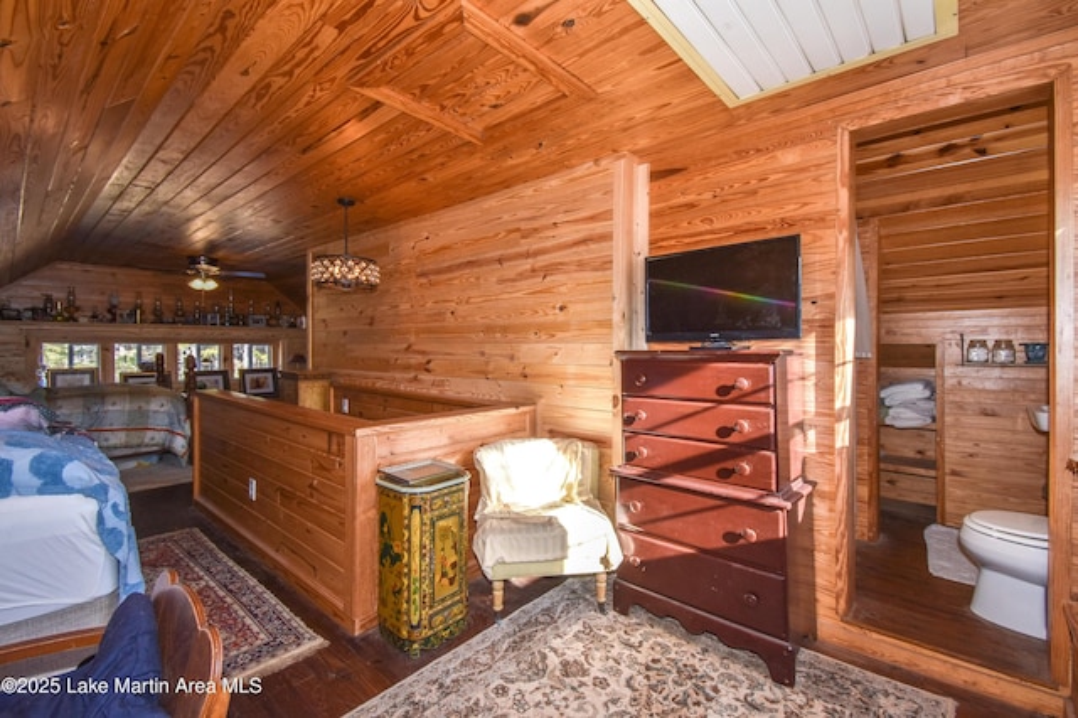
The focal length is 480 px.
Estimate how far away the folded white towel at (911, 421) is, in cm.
384.0
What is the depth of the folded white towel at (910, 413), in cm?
385.9
